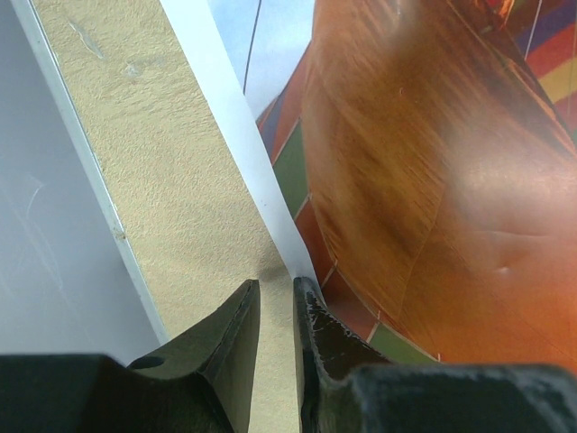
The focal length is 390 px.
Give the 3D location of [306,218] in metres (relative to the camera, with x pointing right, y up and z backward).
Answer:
(0.006, -0.001, -0.133)

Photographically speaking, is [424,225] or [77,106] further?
[77,106]

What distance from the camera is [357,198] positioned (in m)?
0.12

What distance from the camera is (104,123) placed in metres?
0.14

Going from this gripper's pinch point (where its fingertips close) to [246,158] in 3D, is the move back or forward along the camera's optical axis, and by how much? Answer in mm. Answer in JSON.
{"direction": "back", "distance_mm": 19}

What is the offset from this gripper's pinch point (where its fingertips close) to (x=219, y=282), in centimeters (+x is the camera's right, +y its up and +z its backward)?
(-2.5, -0.1, -1.5)

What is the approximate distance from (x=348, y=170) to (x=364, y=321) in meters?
0.06

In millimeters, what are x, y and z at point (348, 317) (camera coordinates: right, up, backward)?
(23, -38, -146)

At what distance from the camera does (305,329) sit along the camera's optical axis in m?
0.09

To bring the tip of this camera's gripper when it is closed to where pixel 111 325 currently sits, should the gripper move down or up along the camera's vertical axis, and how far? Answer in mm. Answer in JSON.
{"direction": "down", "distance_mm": 38}

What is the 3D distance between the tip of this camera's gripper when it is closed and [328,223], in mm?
35

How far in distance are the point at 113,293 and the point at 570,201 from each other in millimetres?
226

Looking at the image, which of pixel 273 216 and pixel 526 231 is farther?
pixel 273 216

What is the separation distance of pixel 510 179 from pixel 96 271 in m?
0.21

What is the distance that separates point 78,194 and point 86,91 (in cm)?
8.5

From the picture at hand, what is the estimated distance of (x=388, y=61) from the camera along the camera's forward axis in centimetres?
10.0

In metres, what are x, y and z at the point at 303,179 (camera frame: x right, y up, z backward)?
(0.005, 0.012, -0.126)

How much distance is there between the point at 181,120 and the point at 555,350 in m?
0.14

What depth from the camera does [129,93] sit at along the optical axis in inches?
5.12

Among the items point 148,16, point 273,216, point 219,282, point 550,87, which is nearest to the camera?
point 550,87

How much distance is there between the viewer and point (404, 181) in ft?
0.37

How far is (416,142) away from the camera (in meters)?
0.11

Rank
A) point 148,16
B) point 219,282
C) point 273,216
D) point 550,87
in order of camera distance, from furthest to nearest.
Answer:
point 219,282 > point 273,216 > point 148,16 > point 550,87

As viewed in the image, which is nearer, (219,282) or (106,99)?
(106,99)

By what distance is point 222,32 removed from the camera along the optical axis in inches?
4.34

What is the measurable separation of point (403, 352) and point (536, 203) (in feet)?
0.24

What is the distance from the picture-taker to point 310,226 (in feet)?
0.44
